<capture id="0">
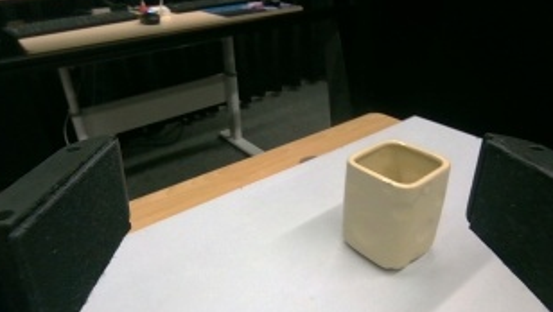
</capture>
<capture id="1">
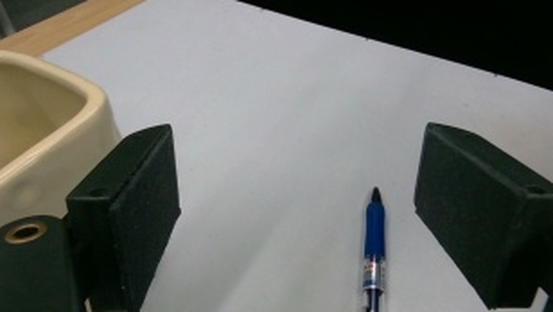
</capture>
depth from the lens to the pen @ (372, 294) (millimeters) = 201
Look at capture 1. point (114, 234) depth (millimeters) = 71
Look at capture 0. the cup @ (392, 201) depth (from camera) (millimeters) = 360
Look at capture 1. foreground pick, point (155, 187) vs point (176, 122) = point (155, 187)
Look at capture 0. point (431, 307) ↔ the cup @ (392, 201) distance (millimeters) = 107
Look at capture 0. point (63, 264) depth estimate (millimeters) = 70
